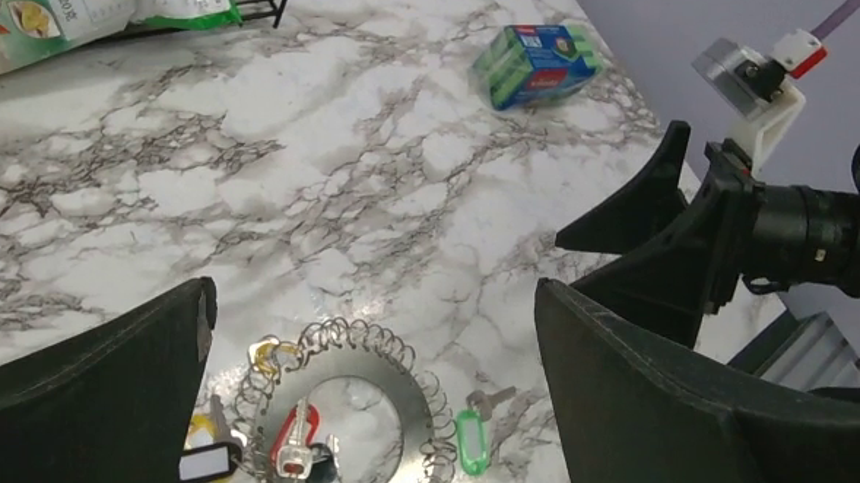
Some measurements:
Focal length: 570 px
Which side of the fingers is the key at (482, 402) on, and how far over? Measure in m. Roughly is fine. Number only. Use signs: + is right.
0.08
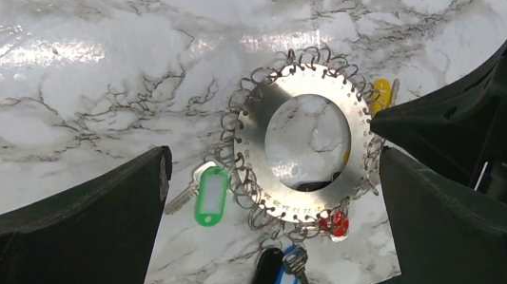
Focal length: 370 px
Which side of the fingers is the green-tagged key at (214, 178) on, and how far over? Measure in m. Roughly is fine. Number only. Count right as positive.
-0.05
